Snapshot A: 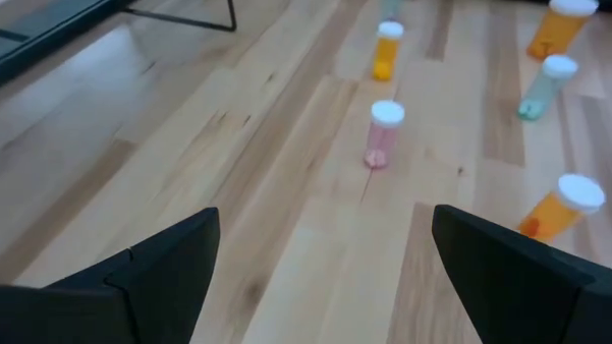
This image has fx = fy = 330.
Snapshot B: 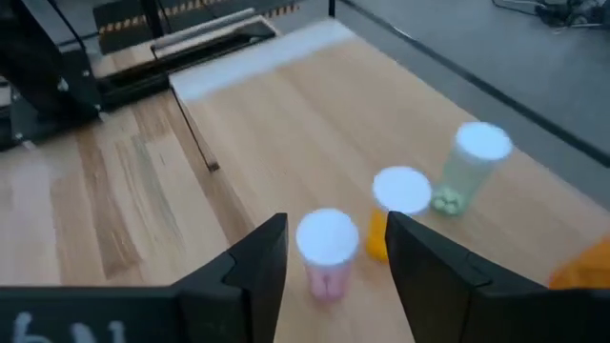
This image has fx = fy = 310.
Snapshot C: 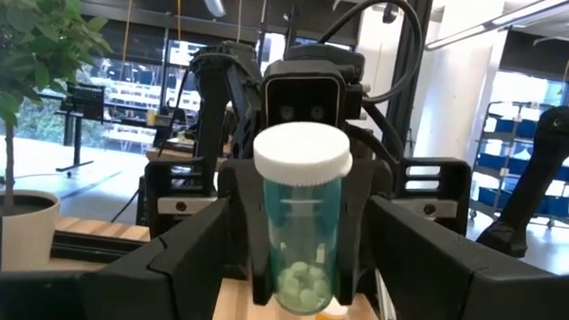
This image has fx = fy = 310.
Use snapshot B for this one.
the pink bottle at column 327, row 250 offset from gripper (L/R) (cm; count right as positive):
-0.3
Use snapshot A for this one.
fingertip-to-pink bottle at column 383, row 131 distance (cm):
17.6
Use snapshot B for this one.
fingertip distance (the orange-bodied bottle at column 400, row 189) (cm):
4.8
